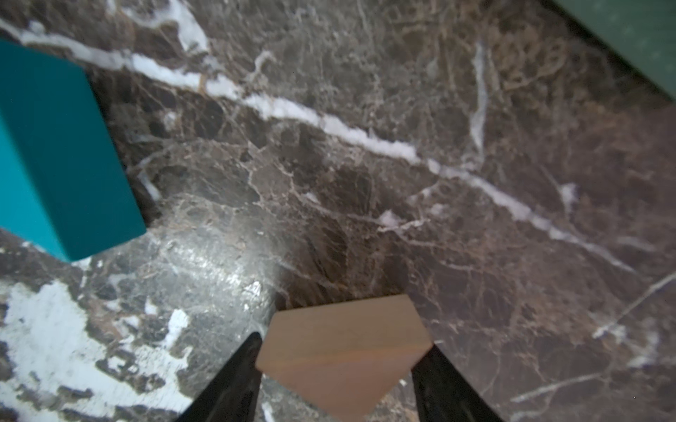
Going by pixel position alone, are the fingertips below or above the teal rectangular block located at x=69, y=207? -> below
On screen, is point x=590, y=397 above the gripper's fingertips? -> no
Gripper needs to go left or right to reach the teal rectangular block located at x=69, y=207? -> left
